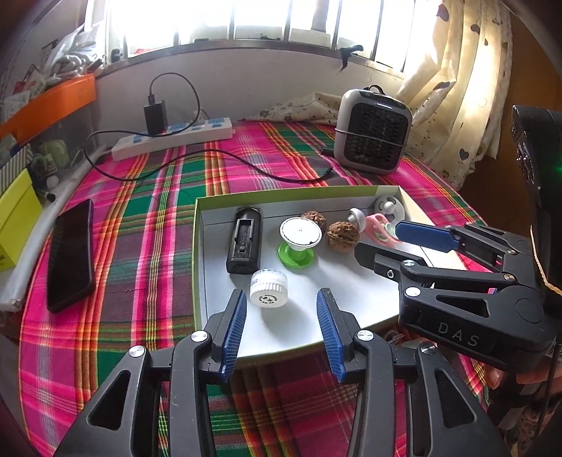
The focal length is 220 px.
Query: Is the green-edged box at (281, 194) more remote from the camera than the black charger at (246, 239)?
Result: yes
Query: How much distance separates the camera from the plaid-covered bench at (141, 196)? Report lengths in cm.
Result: I'd say 24.3 centimeters.
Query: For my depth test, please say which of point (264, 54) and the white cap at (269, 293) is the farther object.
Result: Point (264, 54) is further away.
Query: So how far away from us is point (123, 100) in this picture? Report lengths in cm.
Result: Around 35.3 centimeters.
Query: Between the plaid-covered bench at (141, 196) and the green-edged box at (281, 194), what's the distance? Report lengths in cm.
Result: ~19.1 centimeters
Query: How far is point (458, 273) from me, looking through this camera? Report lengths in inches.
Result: I'd say 3.2 inches.
